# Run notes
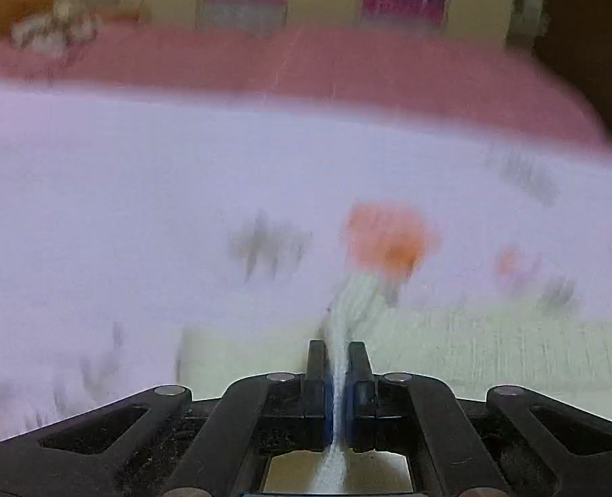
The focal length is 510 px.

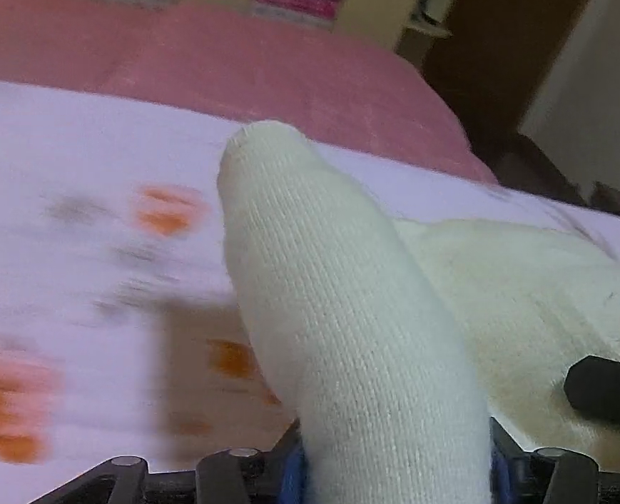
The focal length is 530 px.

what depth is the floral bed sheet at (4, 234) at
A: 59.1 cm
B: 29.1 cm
B
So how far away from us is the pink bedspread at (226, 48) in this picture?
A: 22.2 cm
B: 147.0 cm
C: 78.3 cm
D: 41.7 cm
B
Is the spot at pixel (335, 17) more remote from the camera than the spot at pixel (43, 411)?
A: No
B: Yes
B
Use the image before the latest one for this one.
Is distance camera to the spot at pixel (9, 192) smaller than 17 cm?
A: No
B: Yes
A
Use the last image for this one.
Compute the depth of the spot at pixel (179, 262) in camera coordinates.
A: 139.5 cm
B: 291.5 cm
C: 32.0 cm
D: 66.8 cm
C
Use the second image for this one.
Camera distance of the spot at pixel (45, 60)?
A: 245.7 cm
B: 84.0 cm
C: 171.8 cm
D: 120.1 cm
D
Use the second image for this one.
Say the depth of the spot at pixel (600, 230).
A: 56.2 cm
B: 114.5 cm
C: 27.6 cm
A
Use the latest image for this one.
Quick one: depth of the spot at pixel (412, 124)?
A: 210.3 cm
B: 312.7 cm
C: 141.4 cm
C
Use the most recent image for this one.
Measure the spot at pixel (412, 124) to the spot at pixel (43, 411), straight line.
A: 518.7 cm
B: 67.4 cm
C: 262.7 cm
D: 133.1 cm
D
